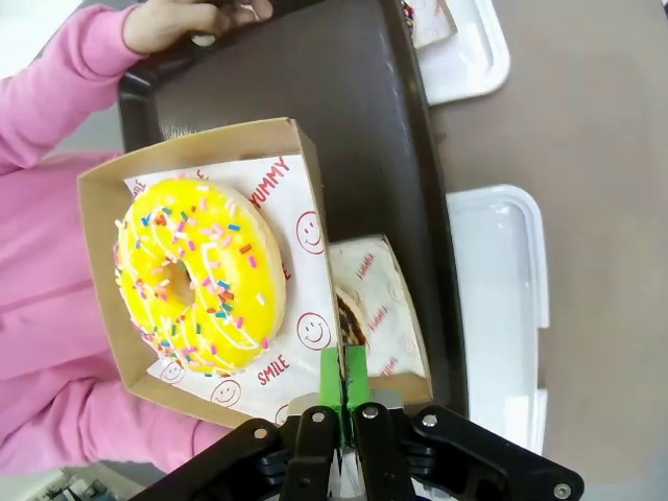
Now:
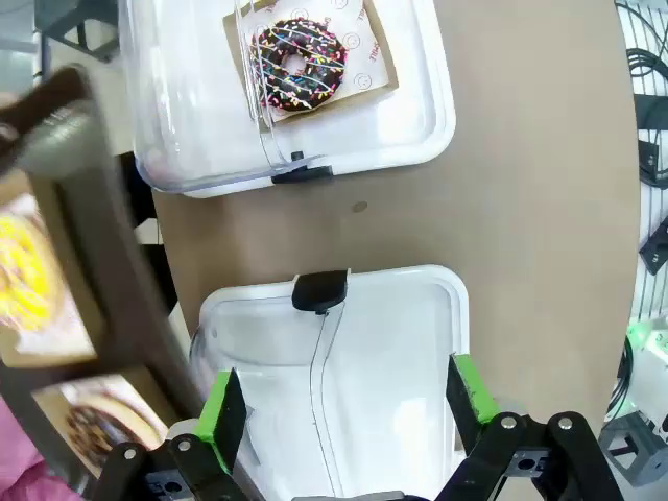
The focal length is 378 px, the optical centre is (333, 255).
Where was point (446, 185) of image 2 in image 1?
[512, 113]
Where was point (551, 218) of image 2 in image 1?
[612, 142]
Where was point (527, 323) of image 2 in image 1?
[602, 247]
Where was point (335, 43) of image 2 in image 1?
[403, 3]
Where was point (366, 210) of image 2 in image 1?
[447, 140]
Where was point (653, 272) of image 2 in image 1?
out of view
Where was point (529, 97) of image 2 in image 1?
[575, 34]
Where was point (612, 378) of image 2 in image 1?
out of view
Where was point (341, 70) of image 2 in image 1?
[410, 23]
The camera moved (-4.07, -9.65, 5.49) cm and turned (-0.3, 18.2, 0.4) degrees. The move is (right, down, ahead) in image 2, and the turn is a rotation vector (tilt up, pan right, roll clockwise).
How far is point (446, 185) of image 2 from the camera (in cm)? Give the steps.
Match in image 1: (512, 113)
Lens distortion: too large to triangulate
Depth by eye ≈ 38.0 cm
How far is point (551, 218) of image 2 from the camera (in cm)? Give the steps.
Match in image 1: (612, 142)
Lens distortion: too large to triangulate
Depth by eye ≈ 37.8 cm
